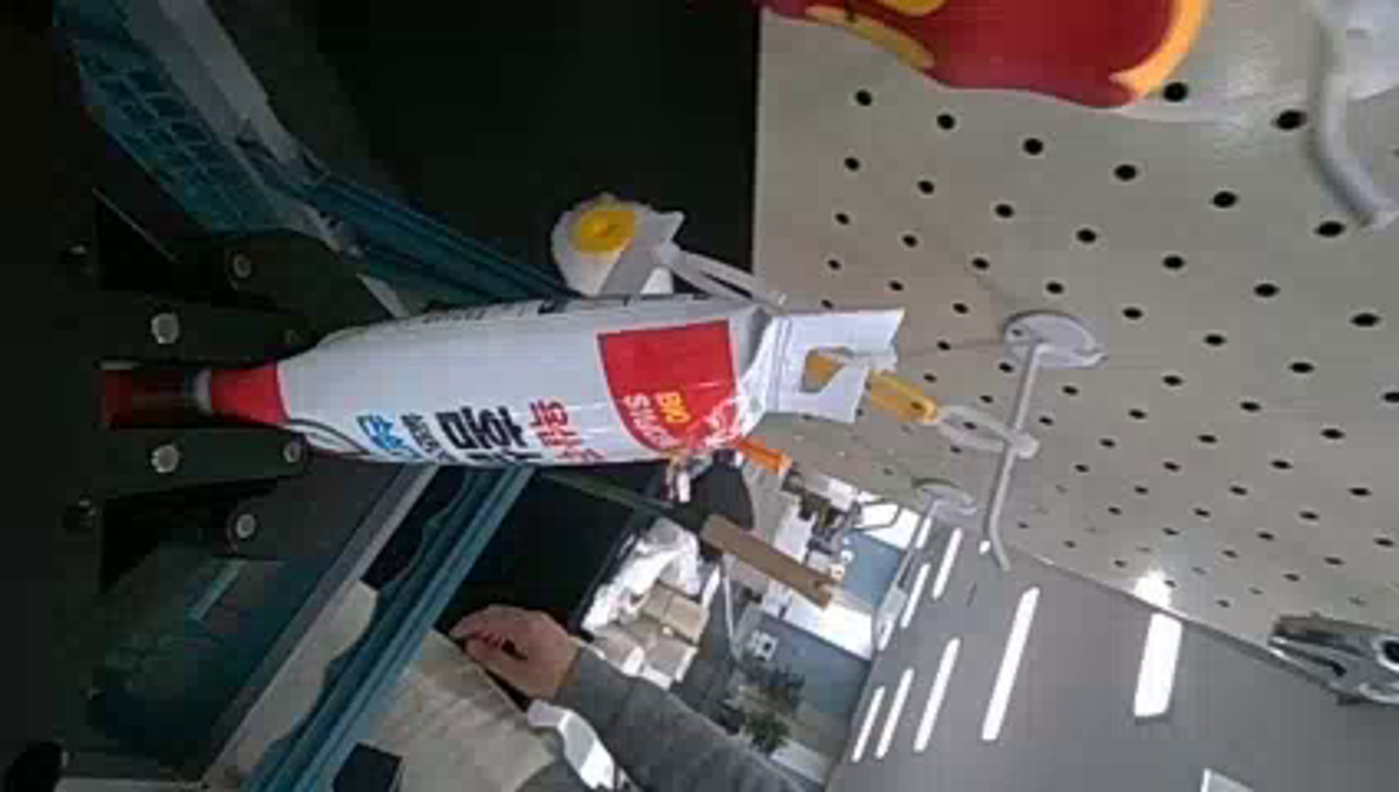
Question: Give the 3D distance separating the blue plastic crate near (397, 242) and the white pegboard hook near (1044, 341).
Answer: approx. 24.8 centimeters

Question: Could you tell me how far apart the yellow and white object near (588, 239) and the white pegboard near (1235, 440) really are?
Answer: approx. 27.8 centimeters

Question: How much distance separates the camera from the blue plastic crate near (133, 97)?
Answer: approx. 22.5 centimeters

